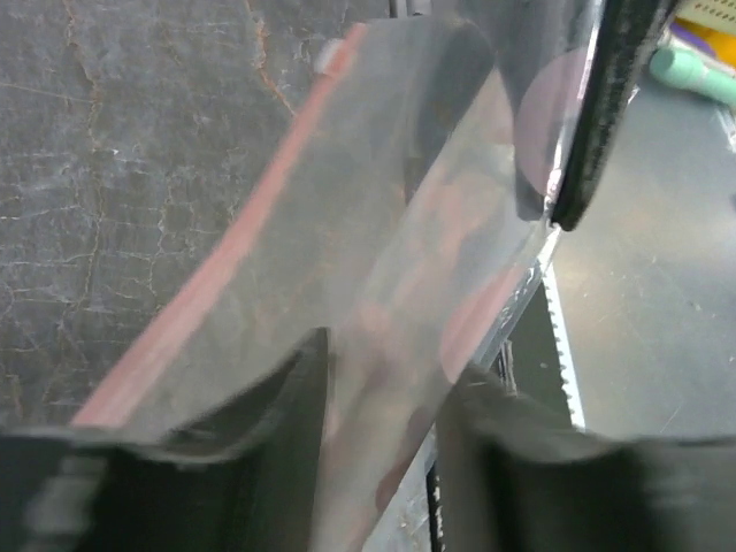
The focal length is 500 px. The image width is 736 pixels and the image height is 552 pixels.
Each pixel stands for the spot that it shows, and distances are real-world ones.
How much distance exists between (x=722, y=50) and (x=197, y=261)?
0.79 metres

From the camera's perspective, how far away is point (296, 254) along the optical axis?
315 mm

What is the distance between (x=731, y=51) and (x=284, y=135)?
28.16 inches

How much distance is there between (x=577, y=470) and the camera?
1.64 inches

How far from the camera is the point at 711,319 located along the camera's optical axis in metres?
0.46

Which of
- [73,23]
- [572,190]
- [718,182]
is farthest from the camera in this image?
[718,182]

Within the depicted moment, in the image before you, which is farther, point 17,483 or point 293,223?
point 293,223

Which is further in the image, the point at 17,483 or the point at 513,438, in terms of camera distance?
the point at 513,438

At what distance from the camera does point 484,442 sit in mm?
70

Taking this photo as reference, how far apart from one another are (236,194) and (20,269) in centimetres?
12.1

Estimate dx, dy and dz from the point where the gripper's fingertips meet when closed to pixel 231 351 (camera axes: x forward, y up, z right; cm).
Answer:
(12.5, -2.2, -7.8)

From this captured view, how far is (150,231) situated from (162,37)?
0.15 m

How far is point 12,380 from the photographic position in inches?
9.02

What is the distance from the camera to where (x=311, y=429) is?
4.24 inches

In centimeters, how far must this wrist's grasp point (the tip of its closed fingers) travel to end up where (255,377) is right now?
14.5

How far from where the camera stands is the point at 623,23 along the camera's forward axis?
7.5cm

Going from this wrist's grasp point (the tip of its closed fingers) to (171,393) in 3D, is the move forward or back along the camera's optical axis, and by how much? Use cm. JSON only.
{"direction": "forward", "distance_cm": 10.4}

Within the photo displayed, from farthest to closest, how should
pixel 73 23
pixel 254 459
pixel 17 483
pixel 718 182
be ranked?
pixel 718 182
pixel 73 23
pixel 254 459
pixel 17 483

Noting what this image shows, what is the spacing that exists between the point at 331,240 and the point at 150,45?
0.597 ft

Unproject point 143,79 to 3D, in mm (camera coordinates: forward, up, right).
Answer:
(326, 127, -145)

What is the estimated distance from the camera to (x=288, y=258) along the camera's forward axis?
31.2 cm

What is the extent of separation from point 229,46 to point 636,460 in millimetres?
399

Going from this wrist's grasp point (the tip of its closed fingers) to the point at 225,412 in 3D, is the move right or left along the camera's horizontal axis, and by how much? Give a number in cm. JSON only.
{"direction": "left", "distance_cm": 2.8}

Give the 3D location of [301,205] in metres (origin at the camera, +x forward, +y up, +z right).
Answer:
(0.333, 0.047, -0.044)

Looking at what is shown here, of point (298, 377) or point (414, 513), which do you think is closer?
point (298, 377)

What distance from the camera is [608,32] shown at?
76 mm

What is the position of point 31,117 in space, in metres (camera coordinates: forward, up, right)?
(0.285, 0.089, -0.190)
